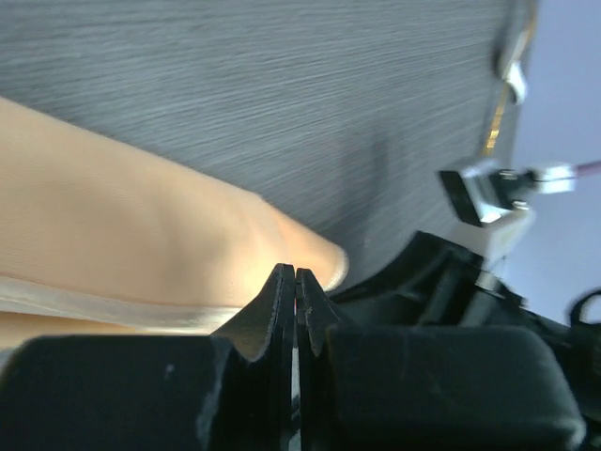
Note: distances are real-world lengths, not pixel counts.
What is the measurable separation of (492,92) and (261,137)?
0.334 m

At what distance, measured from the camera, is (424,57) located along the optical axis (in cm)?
29.4

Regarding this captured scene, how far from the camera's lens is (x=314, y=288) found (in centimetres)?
11.3

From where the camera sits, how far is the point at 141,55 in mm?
146

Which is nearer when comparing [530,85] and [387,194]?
[387,194]

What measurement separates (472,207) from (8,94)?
0.230m

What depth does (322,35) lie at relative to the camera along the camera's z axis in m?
0.211

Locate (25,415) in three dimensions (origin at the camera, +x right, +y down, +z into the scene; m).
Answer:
(-0.022, 0.015, 0.030)

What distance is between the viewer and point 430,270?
0.717ft

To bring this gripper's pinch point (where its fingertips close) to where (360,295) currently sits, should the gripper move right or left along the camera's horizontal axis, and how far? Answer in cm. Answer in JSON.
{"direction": "right", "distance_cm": 4.0}

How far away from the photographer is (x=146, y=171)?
149 mm

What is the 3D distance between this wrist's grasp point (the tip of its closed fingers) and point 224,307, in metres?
0.034

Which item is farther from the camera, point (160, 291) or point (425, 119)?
point (425, 119)

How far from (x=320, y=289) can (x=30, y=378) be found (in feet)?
0.285

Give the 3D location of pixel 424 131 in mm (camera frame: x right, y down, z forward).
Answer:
(110, -86, 326)

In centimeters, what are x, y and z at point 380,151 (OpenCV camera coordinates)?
(6.1, -5.9, 28.5)

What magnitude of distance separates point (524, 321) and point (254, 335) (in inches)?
8.32

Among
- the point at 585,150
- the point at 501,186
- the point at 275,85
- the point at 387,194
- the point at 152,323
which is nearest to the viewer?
the point at 152,323

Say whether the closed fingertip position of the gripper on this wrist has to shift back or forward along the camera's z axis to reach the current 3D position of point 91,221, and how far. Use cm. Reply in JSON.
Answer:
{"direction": "back", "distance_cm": 2.3}

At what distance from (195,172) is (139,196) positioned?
0.037 meters

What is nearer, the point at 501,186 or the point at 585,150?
the point at 501,186

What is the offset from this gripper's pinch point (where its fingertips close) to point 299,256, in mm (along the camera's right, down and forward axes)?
(2, -2, 60)

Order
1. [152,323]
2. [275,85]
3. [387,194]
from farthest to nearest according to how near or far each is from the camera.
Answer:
[387,194]
[275,85]
[152,323]

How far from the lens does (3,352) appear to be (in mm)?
133

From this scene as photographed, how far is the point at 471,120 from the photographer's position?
0.393 m

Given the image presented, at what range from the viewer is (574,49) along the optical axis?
0.462m

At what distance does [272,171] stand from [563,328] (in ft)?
0.660
